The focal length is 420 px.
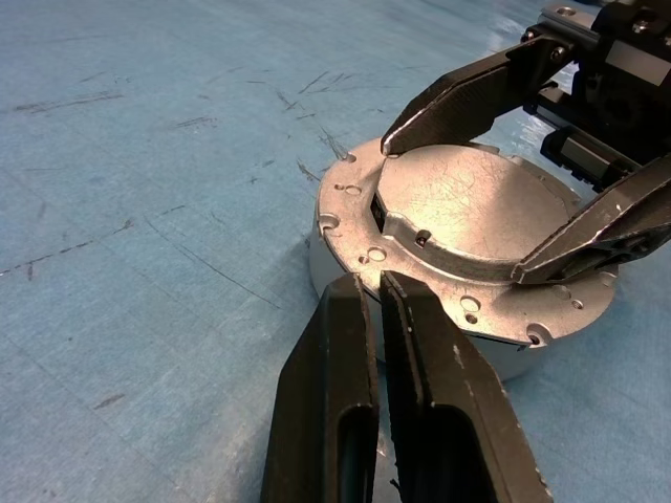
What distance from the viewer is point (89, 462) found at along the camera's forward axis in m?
0.10

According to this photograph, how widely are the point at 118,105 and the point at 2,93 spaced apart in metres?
0.05

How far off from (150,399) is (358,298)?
65 mm

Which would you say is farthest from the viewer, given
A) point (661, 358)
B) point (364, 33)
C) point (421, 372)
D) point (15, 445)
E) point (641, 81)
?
point (364, 33)

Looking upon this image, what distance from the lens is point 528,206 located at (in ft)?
0.41

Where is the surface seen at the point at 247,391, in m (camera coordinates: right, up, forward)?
(-0.024, -0.039, 0.115)

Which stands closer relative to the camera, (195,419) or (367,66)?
(195,419)

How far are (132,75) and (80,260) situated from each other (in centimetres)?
13.6

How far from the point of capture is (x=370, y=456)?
0.06 metres

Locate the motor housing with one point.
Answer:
(328, 276)

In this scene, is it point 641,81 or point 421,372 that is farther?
point 641,81

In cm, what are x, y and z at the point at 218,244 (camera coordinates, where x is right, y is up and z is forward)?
(-4.2, 0.3, 14.9)

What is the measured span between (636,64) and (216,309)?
149mm

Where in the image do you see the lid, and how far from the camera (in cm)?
(473, 204), 12.1 cm

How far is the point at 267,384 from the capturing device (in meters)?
0.12

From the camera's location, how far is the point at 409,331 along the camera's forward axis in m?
0.07

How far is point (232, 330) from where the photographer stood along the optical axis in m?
0.13

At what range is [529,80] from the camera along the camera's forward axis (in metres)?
0.14

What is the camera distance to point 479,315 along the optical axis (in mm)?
104
